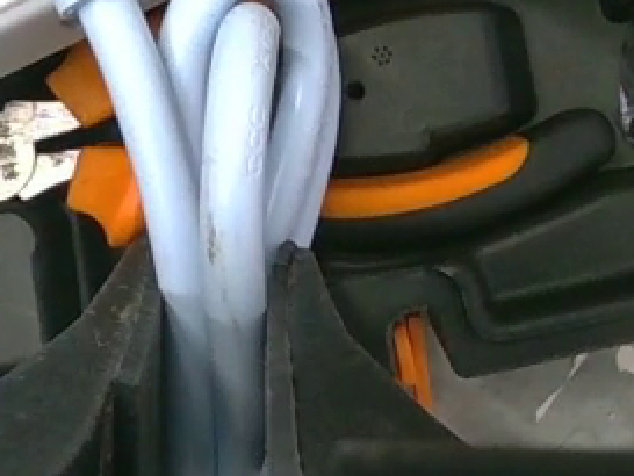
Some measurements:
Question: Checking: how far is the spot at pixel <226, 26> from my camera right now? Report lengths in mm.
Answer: 127 millimeters.

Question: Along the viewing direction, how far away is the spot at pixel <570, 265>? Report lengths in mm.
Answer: 169 millimeters.

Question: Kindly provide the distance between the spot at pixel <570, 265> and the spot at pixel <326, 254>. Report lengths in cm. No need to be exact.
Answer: 4 centimeters.

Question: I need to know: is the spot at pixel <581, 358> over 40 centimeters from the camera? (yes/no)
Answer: No.

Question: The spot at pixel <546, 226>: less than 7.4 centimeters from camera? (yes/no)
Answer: No.

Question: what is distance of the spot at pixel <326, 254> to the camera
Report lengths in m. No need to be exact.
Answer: 0.17 meters.

